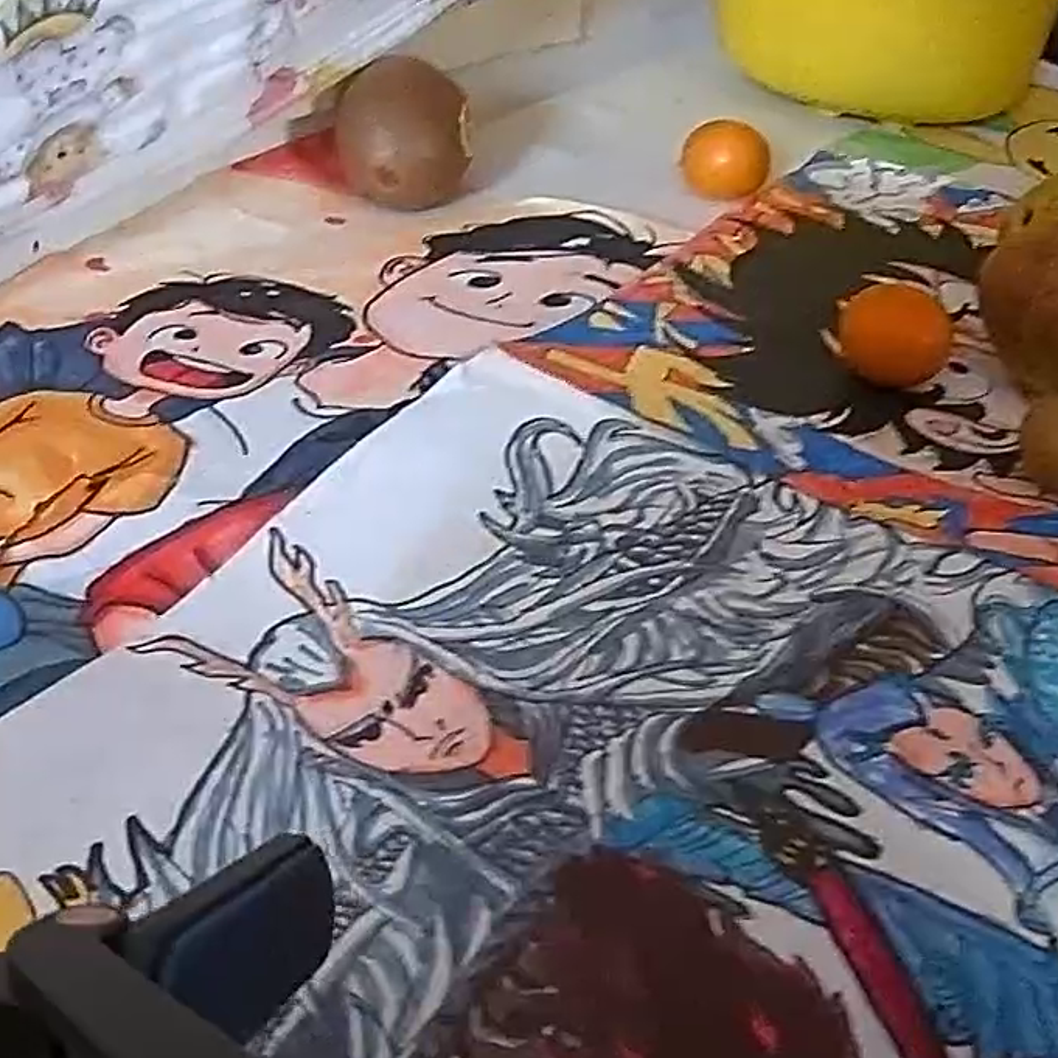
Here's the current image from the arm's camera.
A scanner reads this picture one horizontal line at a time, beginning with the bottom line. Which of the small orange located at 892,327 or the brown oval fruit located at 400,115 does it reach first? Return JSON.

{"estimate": "the small orange"}

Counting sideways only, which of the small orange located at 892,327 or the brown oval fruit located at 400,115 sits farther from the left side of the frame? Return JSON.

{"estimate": "the small orange"}

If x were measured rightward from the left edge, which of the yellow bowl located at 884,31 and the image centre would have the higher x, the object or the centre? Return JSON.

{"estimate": "the object"}

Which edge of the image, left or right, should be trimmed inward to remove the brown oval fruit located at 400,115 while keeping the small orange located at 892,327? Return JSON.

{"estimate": "left"}

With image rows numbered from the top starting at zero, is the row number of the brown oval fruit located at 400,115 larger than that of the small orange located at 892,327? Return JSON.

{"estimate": "no"}

